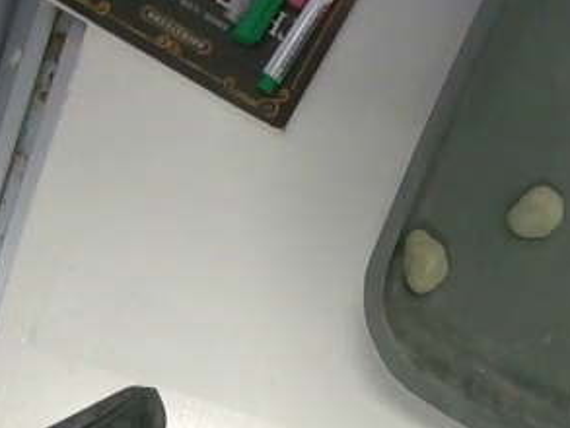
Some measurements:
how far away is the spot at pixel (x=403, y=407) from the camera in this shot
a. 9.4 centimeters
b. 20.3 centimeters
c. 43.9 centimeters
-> c
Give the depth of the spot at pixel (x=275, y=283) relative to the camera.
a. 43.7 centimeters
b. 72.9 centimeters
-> a
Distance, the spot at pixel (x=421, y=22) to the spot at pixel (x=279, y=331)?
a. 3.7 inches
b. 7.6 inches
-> b
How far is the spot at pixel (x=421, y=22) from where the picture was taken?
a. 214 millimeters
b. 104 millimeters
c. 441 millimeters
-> c
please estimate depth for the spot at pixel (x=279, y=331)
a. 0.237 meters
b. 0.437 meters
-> b
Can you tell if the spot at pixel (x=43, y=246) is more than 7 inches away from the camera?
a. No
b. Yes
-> b
